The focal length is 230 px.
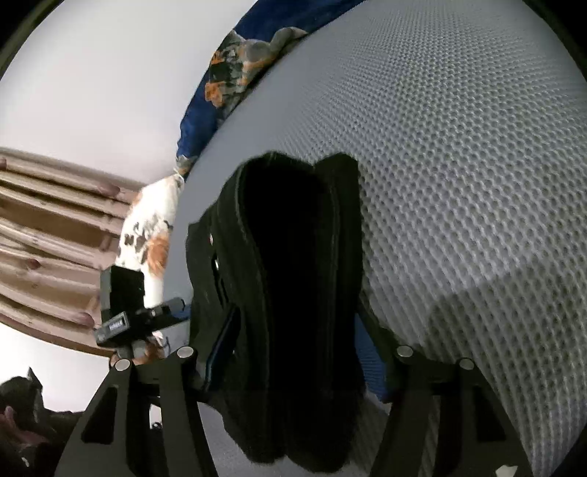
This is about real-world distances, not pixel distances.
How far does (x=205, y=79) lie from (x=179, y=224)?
16.51 inches

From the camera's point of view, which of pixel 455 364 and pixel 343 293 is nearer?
pixel 455 364

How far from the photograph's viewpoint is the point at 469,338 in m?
0.066

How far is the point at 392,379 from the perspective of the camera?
0.060 m

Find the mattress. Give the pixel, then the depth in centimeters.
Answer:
(459, 165), 8.2 centimeters

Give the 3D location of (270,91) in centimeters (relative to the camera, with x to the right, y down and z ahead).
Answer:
(-3.6, -26.0, 30.7)

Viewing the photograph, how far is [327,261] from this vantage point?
0.375 feet

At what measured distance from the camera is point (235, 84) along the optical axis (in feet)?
1.292

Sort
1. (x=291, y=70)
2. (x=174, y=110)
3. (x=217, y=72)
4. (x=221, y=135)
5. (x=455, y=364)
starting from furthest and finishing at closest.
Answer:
(x=174, y=110)
(x=221, y=135)
(x=217, y=72)
(x=291, y=70)
(x=455, y=364)

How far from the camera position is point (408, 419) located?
0.137ft

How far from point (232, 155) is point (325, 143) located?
23.4 cm

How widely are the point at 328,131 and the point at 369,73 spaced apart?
68 mm

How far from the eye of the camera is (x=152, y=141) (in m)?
0.707

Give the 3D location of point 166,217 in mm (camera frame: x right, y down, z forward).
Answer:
(-458, -115, 729)

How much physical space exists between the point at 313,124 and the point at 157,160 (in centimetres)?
94.5

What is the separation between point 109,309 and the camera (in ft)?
0.728

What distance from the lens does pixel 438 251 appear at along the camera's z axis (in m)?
0.086

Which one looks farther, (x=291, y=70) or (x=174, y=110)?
(x=174, y=110)
